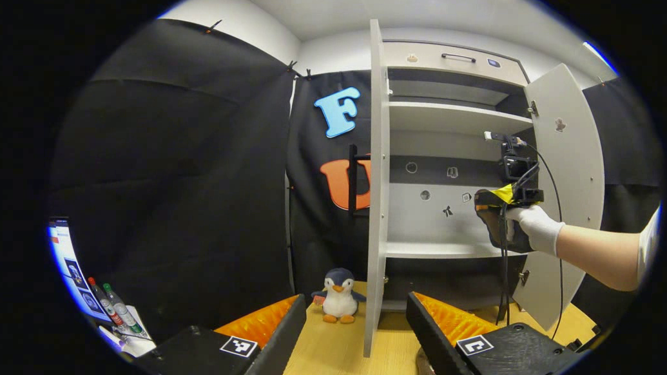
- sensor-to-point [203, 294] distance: 60.3 cm
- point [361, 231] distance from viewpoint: 107.3 cm
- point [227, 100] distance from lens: 73.3 cm
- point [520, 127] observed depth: 43.6 cm
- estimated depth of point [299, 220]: 114.3 cm
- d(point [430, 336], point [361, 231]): 101.7 cm
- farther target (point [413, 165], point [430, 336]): Point [413, 165]
